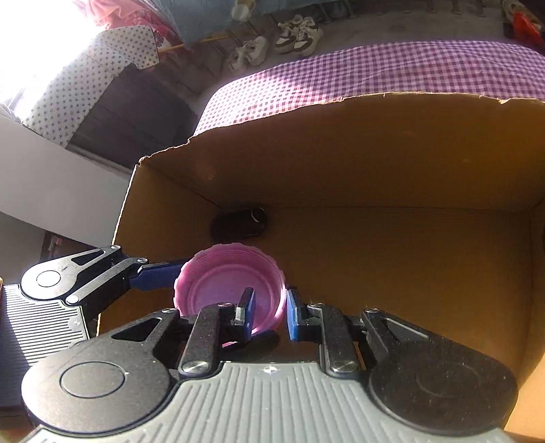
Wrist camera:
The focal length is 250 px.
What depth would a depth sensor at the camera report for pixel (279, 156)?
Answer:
145 millimetres
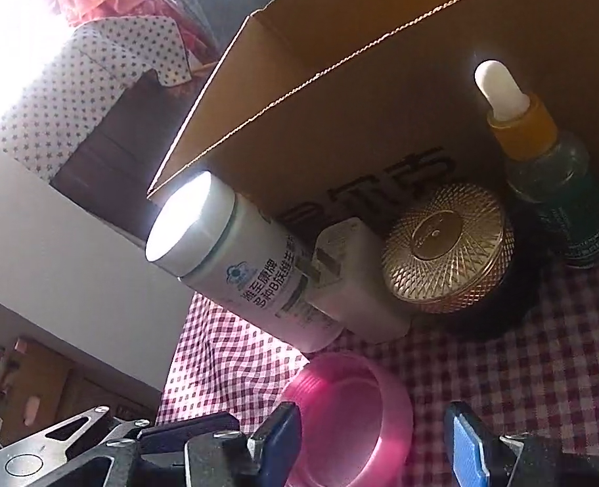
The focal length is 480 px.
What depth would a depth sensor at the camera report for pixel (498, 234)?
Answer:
162 millimetres
